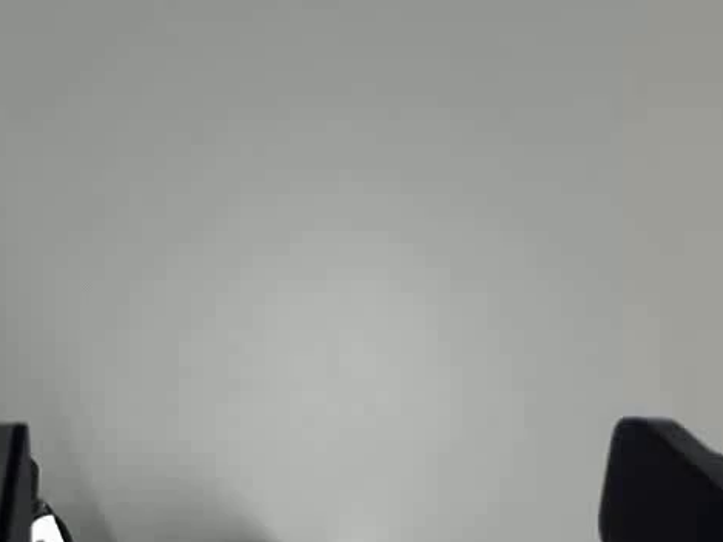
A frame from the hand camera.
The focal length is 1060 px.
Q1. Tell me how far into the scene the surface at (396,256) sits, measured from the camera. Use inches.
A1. 20.8 in

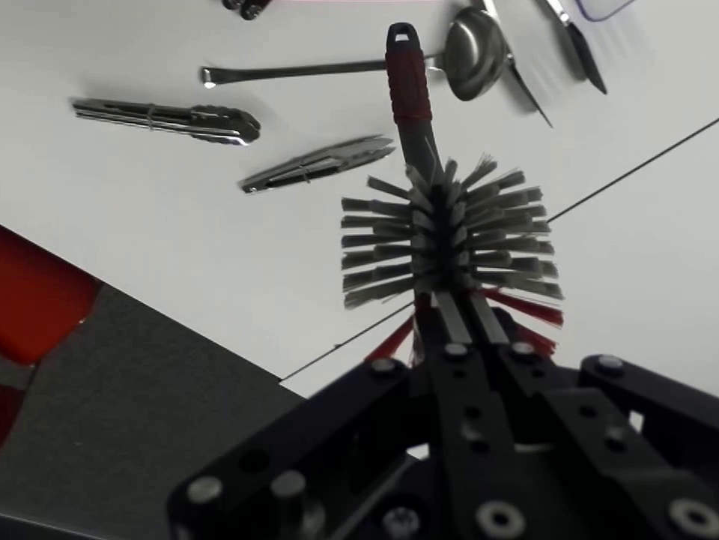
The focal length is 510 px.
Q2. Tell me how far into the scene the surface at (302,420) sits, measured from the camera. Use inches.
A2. 4.0 in

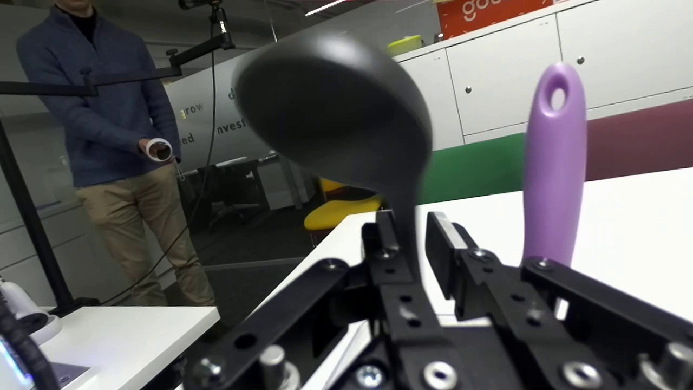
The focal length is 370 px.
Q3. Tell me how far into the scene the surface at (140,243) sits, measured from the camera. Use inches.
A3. 70.4 in

